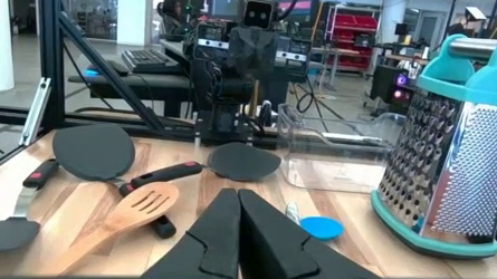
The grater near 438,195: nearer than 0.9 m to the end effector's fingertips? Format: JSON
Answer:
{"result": true}
